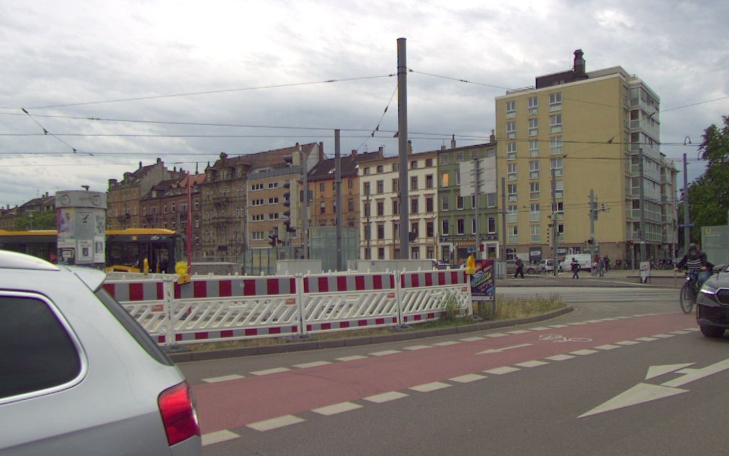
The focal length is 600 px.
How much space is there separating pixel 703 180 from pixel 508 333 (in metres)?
77.9

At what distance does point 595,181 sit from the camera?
7603 cm

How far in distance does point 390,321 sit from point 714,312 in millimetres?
5349

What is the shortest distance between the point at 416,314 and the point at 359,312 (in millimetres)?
1416

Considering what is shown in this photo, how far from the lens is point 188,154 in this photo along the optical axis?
2541 cm

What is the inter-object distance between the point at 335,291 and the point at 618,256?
70754 mm

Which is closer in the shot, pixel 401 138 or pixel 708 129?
pixel 401 138

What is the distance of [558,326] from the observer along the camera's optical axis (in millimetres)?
11811

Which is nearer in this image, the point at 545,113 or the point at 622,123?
the point at 622,123

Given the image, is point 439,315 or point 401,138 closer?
point 439,315

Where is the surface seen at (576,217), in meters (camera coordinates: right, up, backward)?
(26.30, 1.17, -77.17)

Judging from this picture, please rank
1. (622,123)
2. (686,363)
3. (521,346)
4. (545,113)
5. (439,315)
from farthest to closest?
(545,113) > (622,123) > (439,315) > (521,346) > (686,363)

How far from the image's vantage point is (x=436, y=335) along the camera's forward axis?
1065 cm

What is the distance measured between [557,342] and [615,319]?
4.10 m

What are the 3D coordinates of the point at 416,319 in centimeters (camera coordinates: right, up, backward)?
(96, -165, -1132)

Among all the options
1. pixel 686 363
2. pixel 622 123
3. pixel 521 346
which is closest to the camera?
pixel 686 363

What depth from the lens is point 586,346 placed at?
30.8ft

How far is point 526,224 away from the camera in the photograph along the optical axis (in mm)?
80788

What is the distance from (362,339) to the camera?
9.87 metres

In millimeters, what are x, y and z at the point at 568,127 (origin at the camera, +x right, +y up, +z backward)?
(25510, 12078, -78126)

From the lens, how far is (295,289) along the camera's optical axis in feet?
31.8

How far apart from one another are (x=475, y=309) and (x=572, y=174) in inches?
2724

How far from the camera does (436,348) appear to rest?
921 cm
